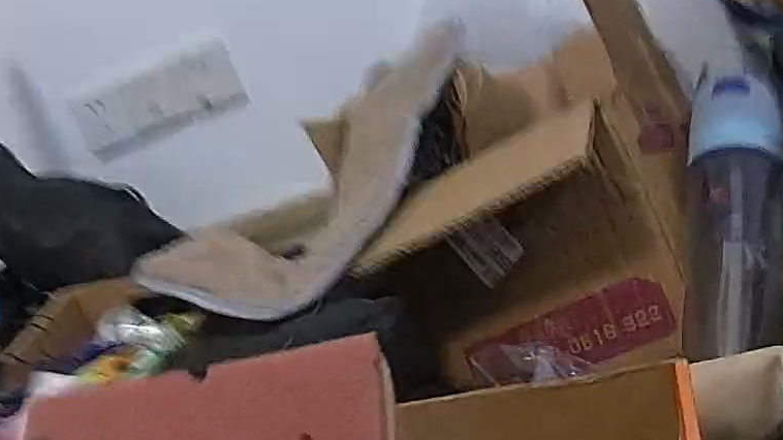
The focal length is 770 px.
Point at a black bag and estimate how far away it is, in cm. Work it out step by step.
Pixel: (56, 230)
Edges: (41, 290), (80, 179)
Size in pixels = sqrt((80 - 41)**2 + (290 - 179)**2) = 118 px
Actual size ~ 13.9 cm
Distance from the camera = focal length * actual size / size in pixels = 770 * 13.9 / 118 = 90.7 cm
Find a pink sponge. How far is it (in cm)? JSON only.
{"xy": [309, 416], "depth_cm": 15.1}
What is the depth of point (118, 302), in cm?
75.0
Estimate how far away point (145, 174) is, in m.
1.044
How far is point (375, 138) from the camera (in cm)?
59.2
